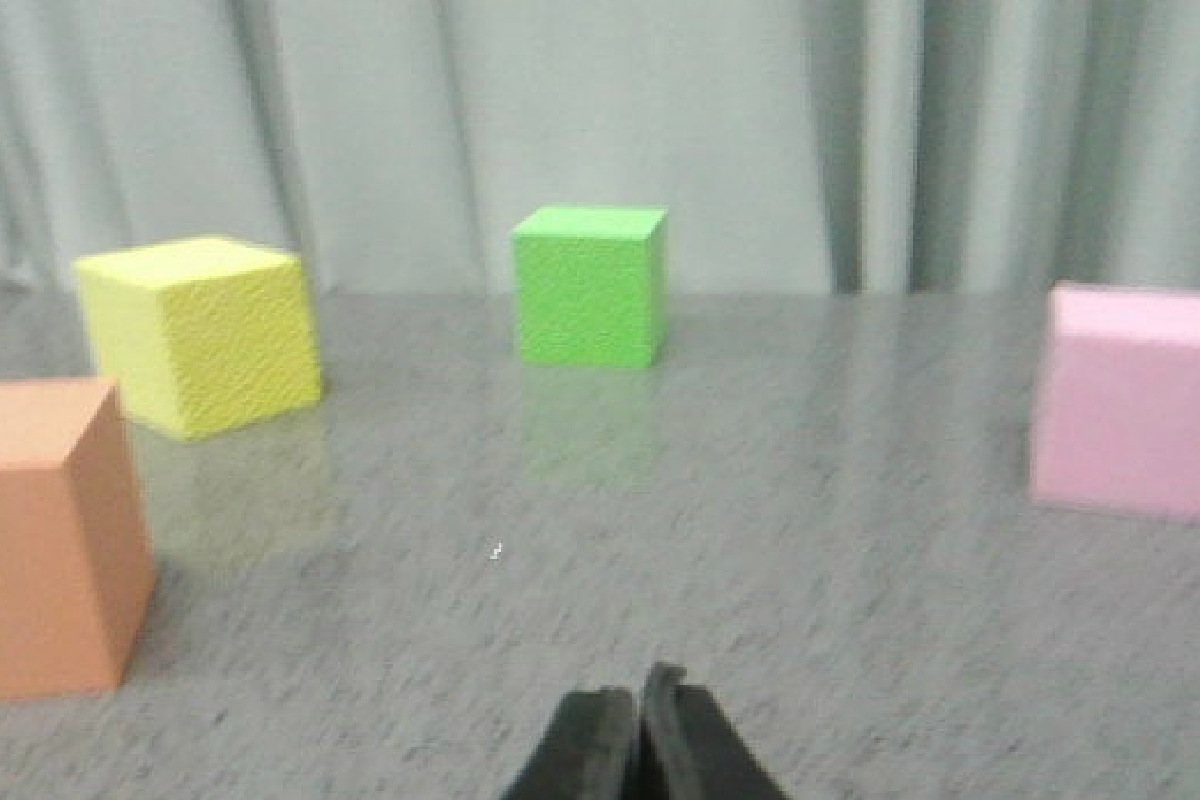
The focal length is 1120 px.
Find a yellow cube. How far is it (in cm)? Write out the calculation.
Position in the image: (198, 336)
Opposite edges: (92, 356), (314, 317)
Size in pixels = sqrt((314 - 92)**2 + (356 - 317)**2) = 225 px
Physical size ~ 8.7 cm
Depth = focal length * physical size / size in pixels = 1120 * 8.7 / 225 = 43.3 cm
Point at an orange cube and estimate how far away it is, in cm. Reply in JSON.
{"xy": [8, 536], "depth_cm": 25.6}
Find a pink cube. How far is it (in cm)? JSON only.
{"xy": [1155, 398], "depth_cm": 35.2}
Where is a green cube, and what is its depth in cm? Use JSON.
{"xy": [591, 283], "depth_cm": 49.3}
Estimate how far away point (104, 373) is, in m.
0.452
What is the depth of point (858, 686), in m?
0.278
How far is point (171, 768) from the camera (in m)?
0.250
